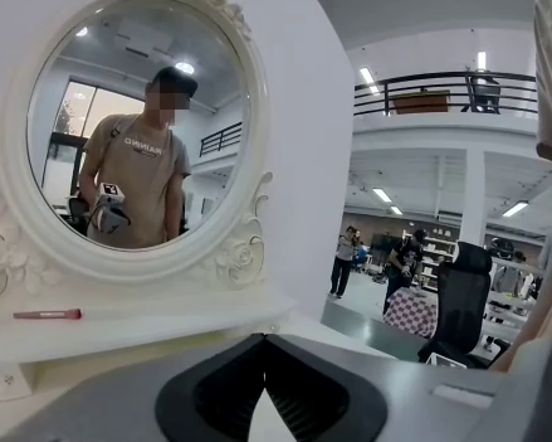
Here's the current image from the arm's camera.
- Taking depth into account, what's the distance between the spot at pixel (299,76) and the spot at pixel (185,330)?
- roughly 808 mm
- I'd like the distance from the camera to the spot at pixel (372,102).
- roughly 2855 mm
- What depth would a depth sensor at the camera report for the spot at pixel (296,248)?
- roughly 682 mm
- Work out how far the spot at pixel (239,212) is from the camera's viewpoint.
- roughly 452 mm
